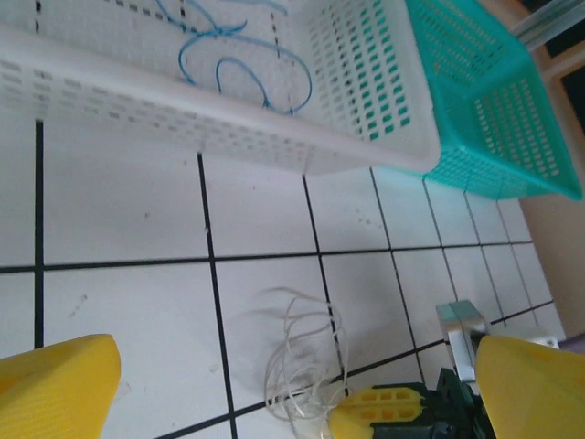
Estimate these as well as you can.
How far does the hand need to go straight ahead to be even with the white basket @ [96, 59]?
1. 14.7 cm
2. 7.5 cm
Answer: 2
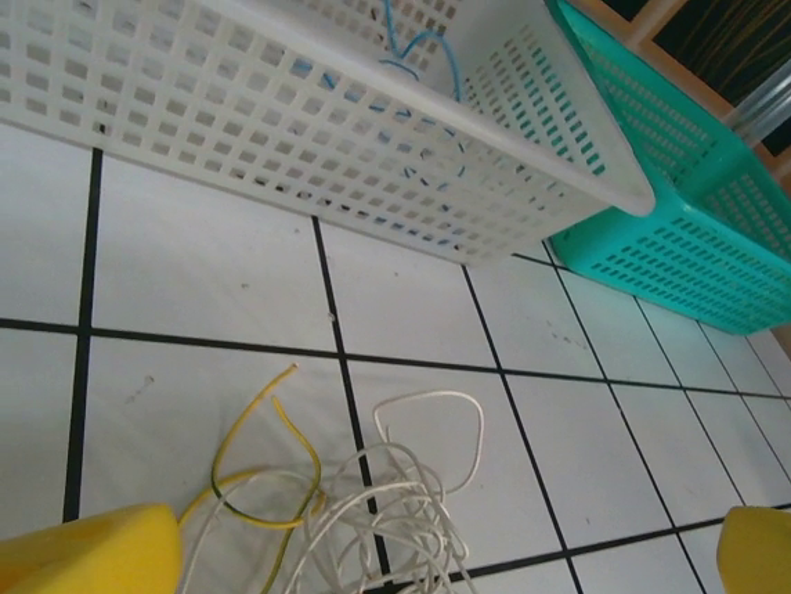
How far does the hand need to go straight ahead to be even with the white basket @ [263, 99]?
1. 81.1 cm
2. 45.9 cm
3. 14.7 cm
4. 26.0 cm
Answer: 3
